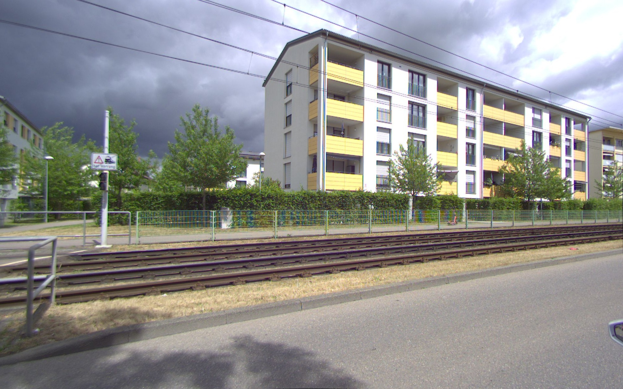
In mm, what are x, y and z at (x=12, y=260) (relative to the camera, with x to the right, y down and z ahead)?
(-6835, 1392, 7255)

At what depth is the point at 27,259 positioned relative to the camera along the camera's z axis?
7490mm

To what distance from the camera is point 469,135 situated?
32.8 metres

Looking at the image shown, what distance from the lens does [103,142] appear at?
59.0 feet

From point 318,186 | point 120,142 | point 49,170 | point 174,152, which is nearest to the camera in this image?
point 174,152

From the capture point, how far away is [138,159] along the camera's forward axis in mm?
19051

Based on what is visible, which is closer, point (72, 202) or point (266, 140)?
point (266, 140)

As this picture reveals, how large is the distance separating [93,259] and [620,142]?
8213 centimetres

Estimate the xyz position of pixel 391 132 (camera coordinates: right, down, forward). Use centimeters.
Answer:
(665, -530, 2749)

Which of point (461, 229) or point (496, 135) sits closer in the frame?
point (461, 229)

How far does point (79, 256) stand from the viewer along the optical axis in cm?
870

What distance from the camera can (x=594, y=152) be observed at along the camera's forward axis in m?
57.1

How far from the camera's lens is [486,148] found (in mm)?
37216

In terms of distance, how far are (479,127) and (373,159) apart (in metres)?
14.9

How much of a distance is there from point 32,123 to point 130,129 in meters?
33.0

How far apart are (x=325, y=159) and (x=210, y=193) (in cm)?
1055

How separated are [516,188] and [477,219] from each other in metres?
12.5

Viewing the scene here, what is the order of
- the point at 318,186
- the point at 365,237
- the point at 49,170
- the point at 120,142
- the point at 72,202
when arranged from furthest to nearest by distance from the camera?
the point at 72,202, the point at 49,170, the point at 318,186, the point at 120,142, the point at 365,237

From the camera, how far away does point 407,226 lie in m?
17.0

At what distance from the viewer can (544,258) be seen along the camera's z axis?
756 cm

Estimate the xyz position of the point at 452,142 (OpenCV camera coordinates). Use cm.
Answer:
(1394, -525, 3212)

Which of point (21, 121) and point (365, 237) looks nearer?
point (365, 237)

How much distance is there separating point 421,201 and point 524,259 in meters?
17.9
